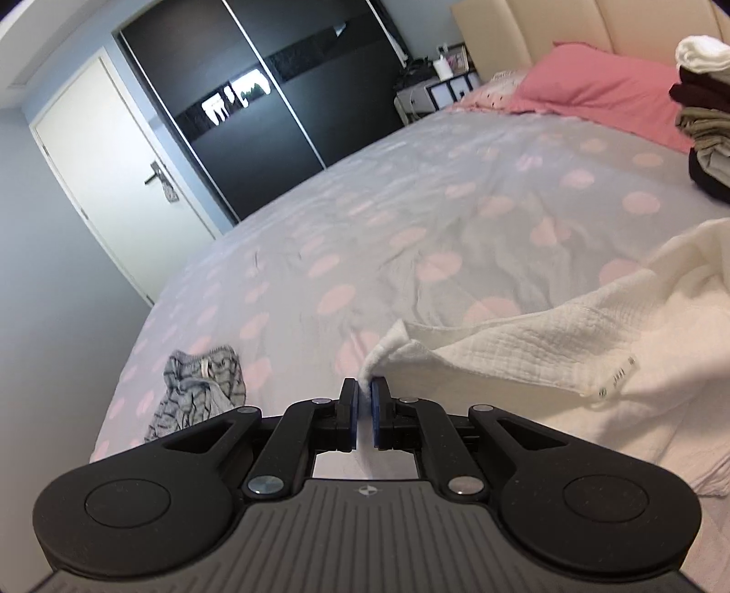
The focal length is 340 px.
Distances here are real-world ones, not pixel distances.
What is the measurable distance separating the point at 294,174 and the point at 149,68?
4.735 ft

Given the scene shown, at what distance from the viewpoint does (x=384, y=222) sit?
0.69 meters

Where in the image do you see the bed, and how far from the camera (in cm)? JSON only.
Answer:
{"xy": [411, 205], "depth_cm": 69.7}

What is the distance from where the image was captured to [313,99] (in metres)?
2.07

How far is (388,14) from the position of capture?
184.4cm

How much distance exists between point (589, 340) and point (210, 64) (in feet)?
8.56

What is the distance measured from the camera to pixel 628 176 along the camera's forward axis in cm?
42.3

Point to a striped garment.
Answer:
(201, 388)

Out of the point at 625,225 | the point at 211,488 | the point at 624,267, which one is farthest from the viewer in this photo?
the point at 625,225

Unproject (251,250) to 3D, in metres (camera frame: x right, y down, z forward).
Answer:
(-0.357, -0.167, 1.003)

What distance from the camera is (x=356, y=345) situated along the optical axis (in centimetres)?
42.9

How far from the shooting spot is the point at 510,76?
1107mm

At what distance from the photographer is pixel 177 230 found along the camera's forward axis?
85.64 inches

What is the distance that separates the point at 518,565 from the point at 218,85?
2.61 metres

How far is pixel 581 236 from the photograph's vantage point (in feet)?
1.25

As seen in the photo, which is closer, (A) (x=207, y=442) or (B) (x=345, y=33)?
(A) (x=207, y=442)

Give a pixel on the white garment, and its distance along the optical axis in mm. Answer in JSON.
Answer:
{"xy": [570, 347], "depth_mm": 186}

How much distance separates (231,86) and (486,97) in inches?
69.23

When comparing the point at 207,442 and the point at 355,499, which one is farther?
the point at 207,442

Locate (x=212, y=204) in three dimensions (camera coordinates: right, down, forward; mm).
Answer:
(-1102, -716, 2186)
